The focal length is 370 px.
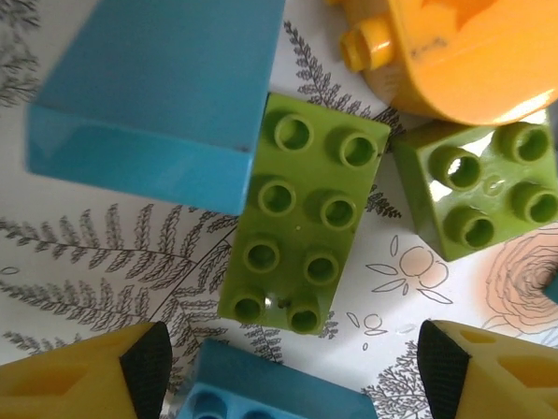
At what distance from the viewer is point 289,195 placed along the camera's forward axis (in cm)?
9.1

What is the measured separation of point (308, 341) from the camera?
0.12m

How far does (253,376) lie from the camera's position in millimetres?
112

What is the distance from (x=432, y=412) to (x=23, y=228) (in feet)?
0.39

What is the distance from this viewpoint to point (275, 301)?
0.10 meters

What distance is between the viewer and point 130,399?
2.91 inches

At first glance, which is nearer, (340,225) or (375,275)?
(340,225)

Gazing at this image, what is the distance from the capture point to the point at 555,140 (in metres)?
0.10

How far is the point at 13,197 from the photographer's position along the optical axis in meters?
0.10

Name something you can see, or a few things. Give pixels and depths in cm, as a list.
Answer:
- green brick (298, 223): 9.5 cm

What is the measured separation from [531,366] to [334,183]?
0.183ft

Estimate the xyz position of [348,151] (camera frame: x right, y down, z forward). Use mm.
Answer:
(17, -15, 90)

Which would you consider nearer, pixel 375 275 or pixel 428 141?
pixel 428 141

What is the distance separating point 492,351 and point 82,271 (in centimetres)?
10.8

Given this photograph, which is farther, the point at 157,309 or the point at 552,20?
the point at 157,309

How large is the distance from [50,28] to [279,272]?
0.08 meters

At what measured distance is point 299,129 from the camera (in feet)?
0.29

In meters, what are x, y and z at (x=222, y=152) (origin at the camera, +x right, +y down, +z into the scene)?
(-0.008, -0.008, 0.052)
